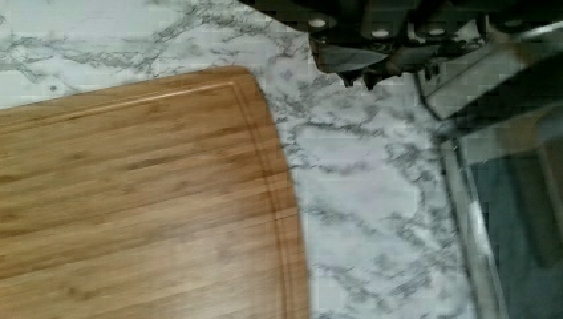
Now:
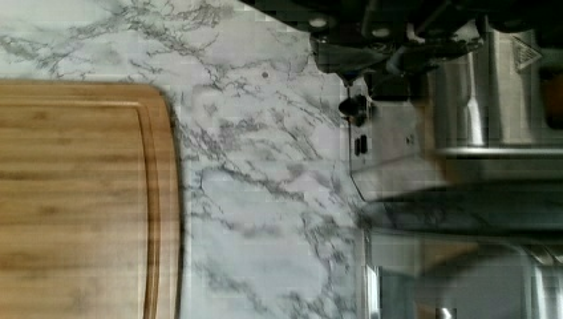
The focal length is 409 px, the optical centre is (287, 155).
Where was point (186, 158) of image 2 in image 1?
[277, 121]
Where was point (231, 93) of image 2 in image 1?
[301, 58]
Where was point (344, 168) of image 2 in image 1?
[414, 99]
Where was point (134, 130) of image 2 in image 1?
[234, 105]
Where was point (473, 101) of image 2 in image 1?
out of view
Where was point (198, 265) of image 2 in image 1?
[310, 206]
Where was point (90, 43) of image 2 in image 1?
[173, 42]
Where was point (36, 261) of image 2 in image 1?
[183, 227]
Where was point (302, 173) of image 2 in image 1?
[377, 112]
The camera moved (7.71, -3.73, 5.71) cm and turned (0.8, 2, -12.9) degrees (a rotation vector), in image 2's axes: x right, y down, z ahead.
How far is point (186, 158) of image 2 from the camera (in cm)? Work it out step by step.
In image 1: (277, 121)
Lens distortion: small
With the camera's turn undone = (277, 121) rotated by (-0.8, -2, 12.9) degrees = (270, 124)
Parallax in x = 270 - 186 = 84 px
Pixels from centre = 270 - 287 = -17 px
Depth = (focal length · move right - pixels from centre · move ahead) / parallax = (409 · 7.71 - (-17) · 5.71) / 84 = (3153.39 - (-97.07)) / 84 = 3250.46 / 84 = 38.7 cm
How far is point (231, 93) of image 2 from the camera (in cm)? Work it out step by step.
In image 1: (301, 58)
Lens distortion: small
With the camera's turn undone = (301, 58) rotated by (-0.8, -2, 12.9) degrees = (307, 68)
Parallax in x = 307 - 231 = 76 px
Pixels from centre = 307 - 287 = 20 px
Depth = (focal length · move right - pixels from centre · move ahead) / parallax = (409 · 7.71 - 20 · 5.71) / 76 = (3153.39 - 114.2) / 76 = 3039.19 / 76 = 40.0 cm
